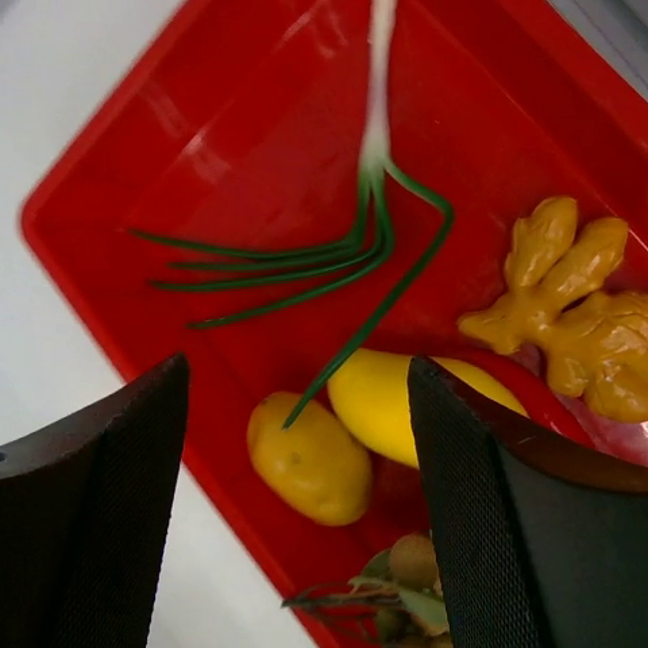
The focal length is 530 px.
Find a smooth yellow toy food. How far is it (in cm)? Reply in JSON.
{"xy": [309, 462], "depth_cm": 31.5}
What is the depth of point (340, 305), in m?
0.355
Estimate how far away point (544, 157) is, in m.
0.304
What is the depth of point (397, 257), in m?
0.342
